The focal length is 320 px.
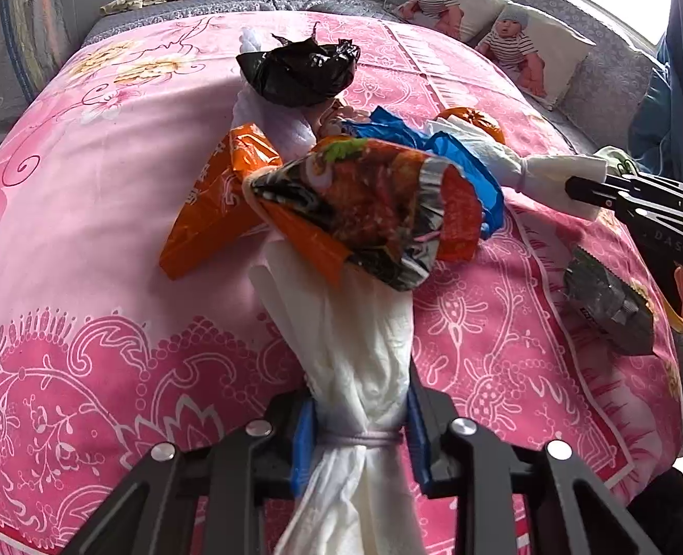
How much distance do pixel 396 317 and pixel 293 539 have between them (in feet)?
0.250

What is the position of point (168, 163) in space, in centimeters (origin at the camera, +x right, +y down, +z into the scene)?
(-11.5, -7.5, 18.0)

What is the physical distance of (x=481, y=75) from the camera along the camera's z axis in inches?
13.78

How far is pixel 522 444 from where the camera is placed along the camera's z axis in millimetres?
115

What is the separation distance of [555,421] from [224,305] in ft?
0.565

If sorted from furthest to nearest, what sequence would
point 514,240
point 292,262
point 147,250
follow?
point 514,240 → point 147,250 → point 292,262

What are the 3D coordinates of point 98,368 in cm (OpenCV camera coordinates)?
(-11.0, 3.9, 10.9)

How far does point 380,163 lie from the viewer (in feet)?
0.279

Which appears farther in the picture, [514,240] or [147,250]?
[514,240]

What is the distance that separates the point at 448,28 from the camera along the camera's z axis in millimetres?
928

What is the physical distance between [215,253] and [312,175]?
7.8cm

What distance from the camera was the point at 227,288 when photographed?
14.2cm

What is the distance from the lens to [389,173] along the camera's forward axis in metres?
0.085

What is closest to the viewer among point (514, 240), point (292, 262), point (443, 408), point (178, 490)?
point (178, 490)

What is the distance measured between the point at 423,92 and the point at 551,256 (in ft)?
0.700

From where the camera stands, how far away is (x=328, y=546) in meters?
0.062

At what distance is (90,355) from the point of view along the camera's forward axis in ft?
0.364

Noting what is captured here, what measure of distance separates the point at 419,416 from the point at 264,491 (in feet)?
0.157

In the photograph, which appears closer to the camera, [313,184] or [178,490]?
[178,490]

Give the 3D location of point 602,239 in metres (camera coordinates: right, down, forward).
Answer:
(0.229, -0.036, 0.212)

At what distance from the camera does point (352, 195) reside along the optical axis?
9.2 centimetres

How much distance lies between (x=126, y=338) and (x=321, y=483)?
0.106m
